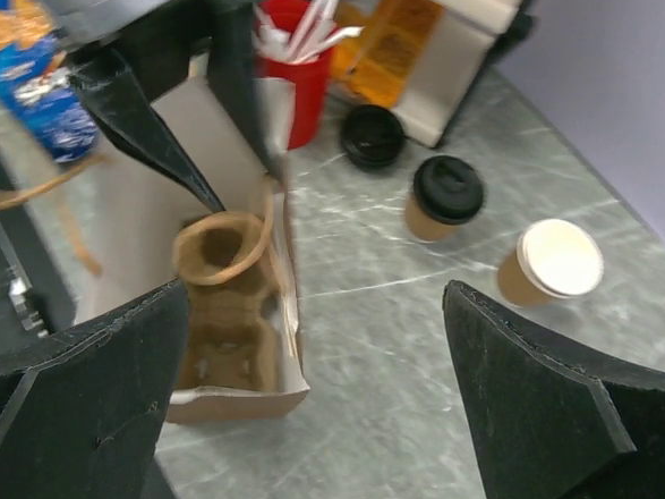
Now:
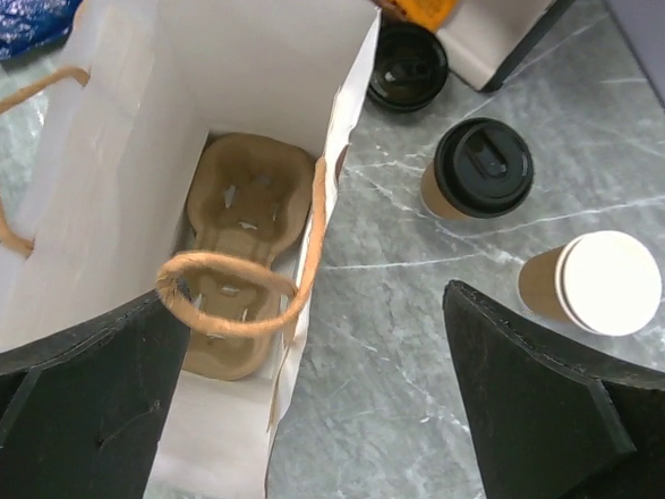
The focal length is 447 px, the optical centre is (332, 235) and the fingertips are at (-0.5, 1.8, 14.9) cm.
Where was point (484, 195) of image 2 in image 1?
[454, 205]
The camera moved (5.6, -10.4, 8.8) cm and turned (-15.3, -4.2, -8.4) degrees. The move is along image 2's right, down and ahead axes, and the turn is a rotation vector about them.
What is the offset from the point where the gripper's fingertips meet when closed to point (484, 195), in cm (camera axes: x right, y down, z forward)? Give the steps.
In image 1: (454, 205)
Lens distortion: small
With the camera's turn undone = (454, 205) rotated by (15.3, 4.2, 8.4) degrees = (510, 101)
Disparity in y = 101 - 195 = -94 px
Pixels from centre = 101 - 235 = -134 px
Depth = (focal length * move down - pixels from centre * move ahead) / disparity = (447 * (-10.4) - (-134) * 8.8) / (-94) = (-4648.8 - (-1179.2)) / (-94) = -3469.6 / (-94) = 36.9 cm
Right of the camera = (x - centre x) * depth / focal length = (484 - 332) * 36.9 / 447 = 12.5 cm
Down from the camera = (y - centre y) * depth / focal length = (195 - 235) * 36.9 / 447 = -3.3 cm
Offset = (right, down, depth) - fingertips = (12.5, -3.3, 36.9) - (-0.5, 1.8, 14.9) = (13.0, -5.1, 22.0) cm
Would the fingertips close on that exact spot? no
